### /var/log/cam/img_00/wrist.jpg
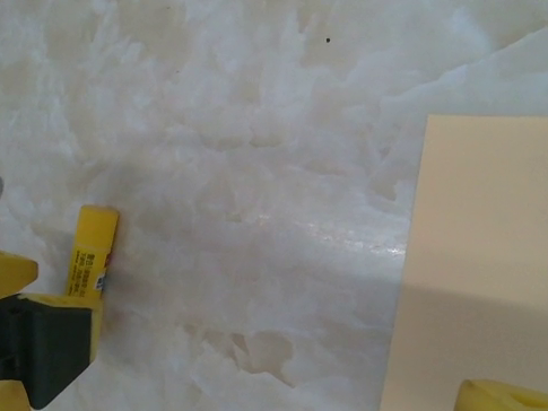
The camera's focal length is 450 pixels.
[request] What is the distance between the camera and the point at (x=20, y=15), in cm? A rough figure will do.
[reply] approx. 38 centimetres
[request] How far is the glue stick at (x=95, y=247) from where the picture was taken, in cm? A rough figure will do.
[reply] approx. 29 centimetres
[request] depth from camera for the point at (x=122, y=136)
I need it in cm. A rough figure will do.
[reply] approx. 31 centimetres
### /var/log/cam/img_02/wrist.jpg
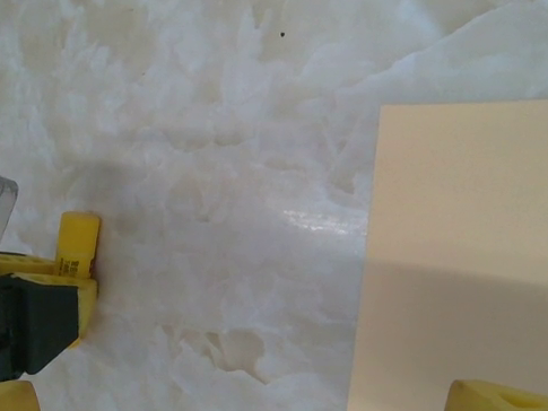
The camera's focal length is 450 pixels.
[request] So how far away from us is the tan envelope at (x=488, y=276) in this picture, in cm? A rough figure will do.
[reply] approx. 18 centimetres
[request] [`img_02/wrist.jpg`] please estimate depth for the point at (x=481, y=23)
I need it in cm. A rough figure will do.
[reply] approx. 18 centimetres
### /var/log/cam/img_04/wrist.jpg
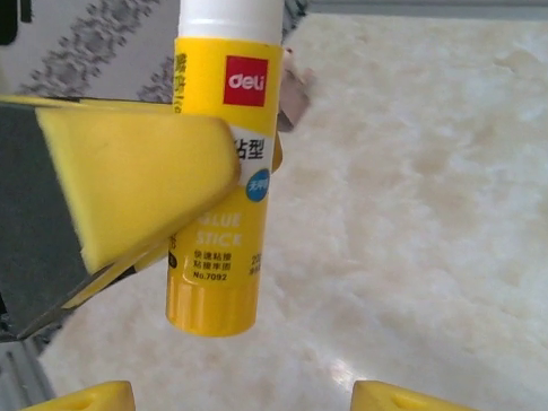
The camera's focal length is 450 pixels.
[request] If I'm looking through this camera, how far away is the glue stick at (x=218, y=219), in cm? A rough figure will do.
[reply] approx. 10 centimetres
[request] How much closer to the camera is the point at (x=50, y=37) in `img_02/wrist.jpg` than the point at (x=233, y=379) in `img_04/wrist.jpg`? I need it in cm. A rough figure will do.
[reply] 12 centimetres
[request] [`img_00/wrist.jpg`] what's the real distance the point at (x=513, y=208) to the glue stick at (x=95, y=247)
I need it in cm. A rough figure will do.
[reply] approx. 24 centimetres
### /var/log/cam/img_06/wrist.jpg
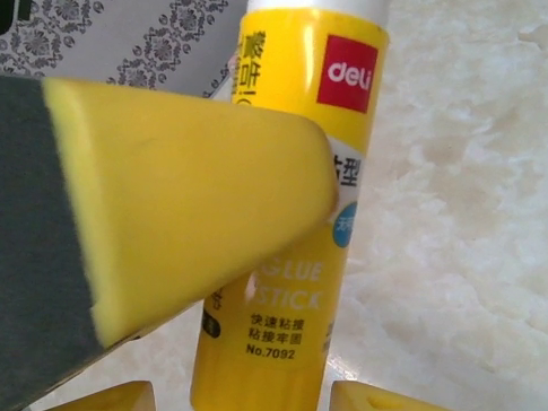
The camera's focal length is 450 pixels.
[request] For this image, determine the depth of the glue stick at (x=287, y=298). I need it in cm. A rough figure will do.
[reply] approx. 7 centimetres
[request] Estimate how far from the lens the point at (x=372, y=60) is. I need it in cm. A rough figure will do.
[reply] approx. 7 centimetres
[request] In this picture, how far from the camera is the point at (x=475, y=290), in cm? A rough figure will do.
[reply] approx. 35 centimetres
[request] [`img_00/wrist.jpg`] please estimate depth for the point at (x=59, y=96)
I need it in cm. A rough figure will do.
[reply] approx. 35 centimetres
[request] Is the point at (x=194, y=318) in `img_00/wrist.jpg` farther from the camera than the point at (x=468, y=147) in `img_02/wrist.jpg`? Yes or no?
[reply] yes
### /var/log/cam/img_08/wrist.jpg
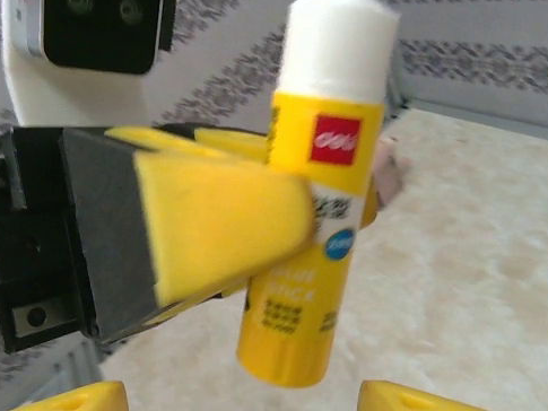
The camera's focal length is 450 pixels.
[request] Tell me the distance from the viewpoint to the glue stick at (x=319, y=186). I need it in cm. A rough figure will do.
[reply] approx. 10 centimetres
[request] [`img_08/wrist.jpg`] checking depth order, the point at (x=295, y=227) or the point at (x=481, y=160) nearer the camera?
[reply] the point at (x=295, y=227)
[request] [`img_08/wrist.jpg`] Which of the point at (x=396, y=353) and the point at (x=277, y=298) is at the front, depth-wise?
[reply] the point at (x=277, y=298)
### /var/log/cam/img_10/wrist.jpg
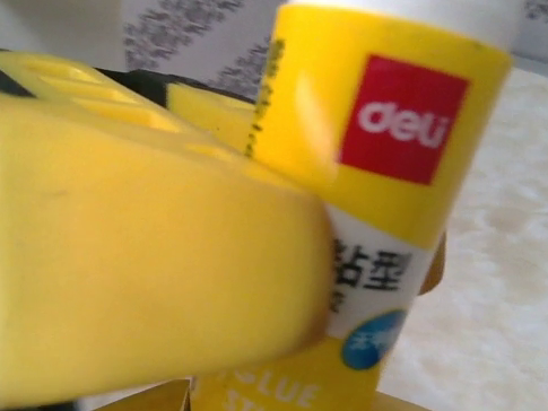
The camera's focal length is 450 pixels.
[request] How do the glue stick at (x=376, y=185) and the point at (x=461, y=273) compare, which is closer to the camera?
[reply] the glue stick at (x=376, y=185)
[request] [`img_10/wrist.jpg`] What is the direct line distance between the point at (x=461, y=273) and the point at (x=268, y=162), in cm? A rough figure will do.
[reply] approx. 46 centimetres
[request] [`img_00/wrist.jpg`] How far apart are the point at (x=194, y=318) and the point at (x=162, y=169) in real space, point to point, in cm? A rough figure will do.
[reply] approx. 10 centimetres
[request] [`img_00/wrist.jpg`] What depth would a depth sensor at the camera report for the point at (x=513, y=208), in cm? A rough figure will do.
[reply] approx. 19 centimetres
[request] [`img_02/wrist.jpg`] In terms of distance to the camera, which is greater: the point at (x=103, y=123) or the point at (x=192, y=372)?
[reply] the point at (x=103, y=123)
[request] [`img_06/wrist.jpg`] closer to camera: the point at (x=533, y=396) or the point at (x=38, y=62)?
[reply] the point at (x=533, y=396)
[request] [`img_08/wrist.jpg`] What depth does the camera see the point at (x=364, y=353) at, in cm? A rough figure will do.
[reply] approx. 51 centimetres
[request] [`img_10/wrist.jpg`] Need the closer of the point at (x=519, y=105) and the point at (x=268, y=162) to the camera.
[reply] the point at (x=268, y=162)
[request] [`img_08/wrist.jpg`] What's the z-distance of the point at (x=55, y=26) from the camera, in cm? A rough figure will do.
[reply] approx. 13 centimetres
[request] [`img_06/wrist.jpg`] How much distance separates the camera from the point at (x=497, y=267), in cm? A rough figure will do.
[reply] approx. 36 centimetres
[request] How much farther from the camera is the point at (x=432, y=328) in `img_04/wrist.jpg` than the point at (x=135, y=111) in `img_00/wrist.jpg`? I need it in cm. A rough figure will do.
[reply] 9 centimetres
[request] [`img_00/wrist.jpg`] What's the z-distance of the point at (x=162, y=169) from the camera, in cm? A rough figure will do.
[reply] approx. 29 centimetres
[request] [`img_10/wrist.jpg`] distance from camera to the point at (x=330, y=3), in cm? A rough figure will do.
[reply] approx. 4 centimetres
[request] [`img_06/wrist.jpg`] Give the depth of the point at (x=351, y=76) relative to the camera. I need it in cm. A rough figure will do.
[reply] approx. 7 centimetres
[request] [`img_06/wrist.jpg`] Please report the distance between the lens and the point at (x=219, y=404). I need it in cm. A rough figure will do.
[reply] approx. 8 centimetres
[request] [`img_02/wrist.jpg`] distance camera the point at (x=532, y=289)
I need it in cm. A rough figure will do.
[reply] approx. 17 centimetres
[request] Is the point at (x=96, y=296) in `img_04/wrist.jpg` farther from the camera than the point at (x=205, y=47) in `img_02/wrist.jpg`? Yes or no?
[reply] yes
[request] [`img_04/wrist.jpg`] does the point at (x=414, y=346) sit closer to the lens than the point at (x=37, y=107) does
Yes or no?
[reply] no
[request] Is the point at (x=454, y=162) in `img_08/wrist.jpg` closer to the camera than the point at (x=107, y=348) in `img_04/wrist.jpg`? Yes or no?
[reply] no
